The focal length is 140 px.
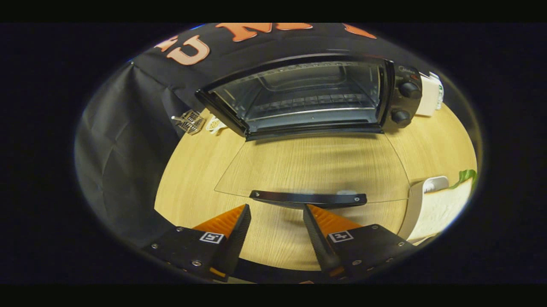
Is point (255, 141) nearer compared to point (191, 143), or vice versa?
point (255, 141)

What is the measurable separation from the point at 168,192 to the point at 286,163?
53.7 cm

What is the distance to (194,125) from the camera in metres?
0.573

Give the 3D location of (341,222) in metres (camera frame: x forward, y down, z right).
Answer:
(0.097, 0.061, 0.053)

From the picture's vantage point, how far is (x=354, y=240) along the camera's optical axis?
6.3 centimetres

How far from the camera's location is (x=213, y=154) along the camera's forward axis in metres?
0.411

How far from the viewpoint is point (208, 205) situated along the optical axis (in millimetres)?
322

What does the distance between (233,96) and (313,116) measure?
18.4cm

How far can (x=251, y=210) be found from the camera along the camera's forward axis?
26.5 cm

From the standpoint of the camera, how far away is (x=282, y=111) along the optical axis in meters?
0.337

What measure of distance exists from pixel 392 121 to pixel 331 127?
12.0cm

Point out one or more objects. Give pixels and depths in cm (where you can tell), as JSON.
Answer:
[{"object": "toaster oven", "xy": [307, 96]}, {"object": "tabletop", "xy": [192, 170], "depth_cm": 42.4}]

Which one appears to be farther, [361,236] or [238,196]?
[238,196]

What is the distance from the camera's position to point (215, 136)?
47.1cm

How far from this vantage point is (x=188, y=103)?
0.943 meters

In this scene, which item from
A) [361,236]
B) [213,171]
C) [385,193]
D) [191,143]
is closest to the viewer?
[361,236]

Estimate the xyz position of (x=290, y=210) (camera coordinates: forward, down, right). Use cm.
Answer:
(23.4, 10.6, 2.4)

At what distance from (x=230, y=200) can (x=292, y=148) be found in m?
0.194
